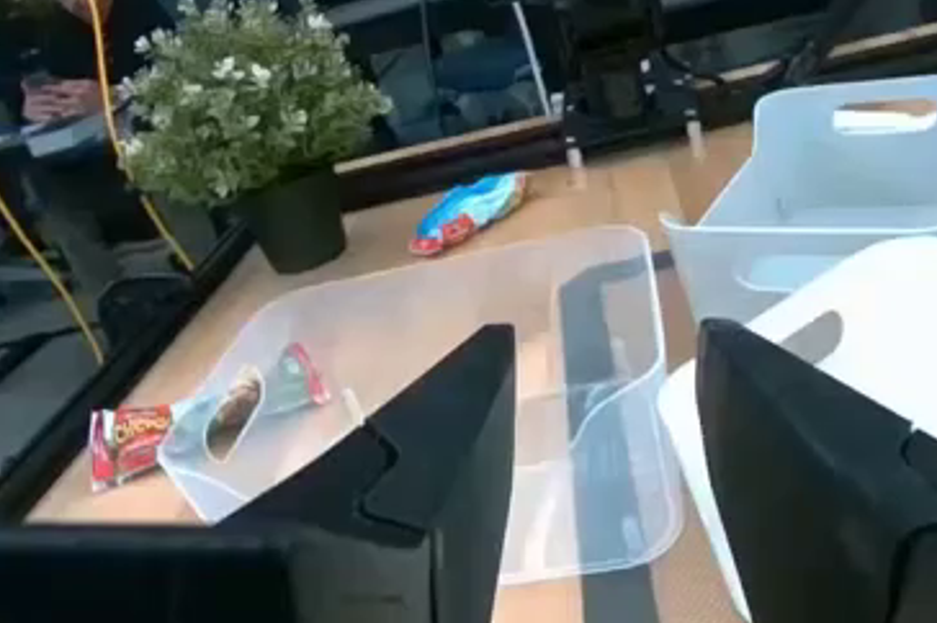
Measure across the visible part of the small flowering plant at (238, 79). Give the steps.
True size ≈ 14.2 cm
Opposite edges: (212, 3), (273, 181)
Size in the image = √((273 − 212)² + (181 − 3)²) = 188 px
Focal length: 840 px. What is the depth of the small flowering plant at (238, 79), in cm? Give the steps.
Distance = focal length × true size ÷ size in the image = 840 × 14.2 ÷ 188 = 63.4 cm
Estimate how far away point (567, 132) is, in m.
0.762
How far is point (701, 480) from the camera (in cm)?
25.3
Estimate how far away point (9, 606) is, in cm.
3.6
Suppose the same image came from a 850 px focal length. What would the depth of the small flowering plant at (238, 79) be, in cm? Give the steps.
Distance = focal length × true size ÷ size in the image = 850 × 14.2 ÷ 188 = 64.2 cm
